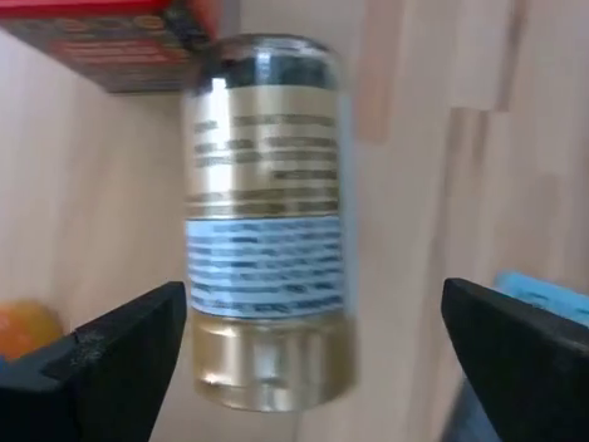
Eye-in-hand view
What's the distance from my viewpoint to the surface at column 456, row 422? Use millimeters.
313
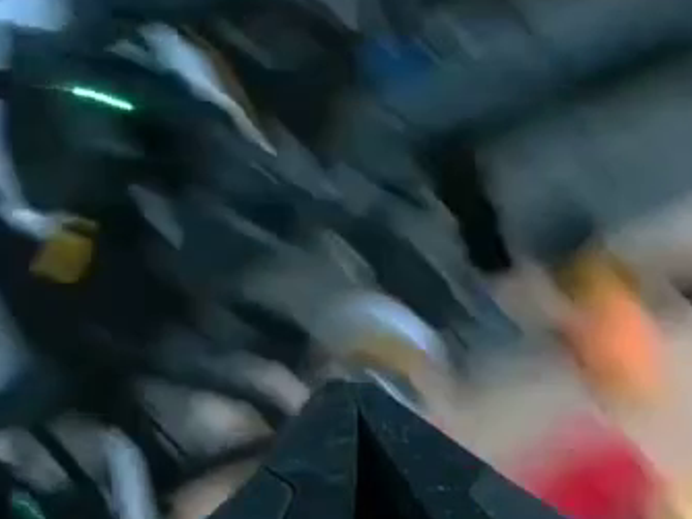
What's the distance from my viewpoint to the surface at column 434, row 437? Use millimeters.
84
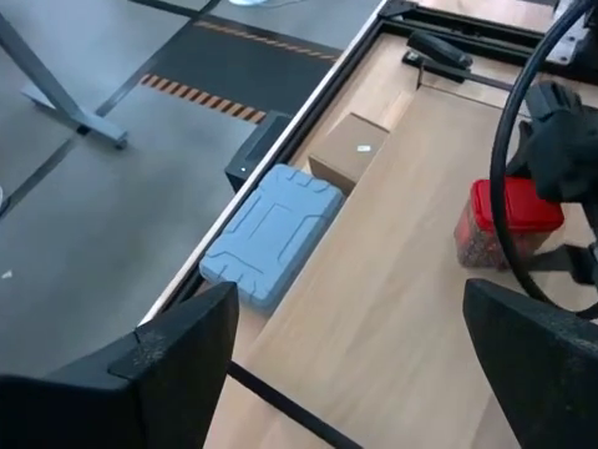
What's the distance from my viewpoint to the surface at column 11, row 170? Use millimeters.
1861
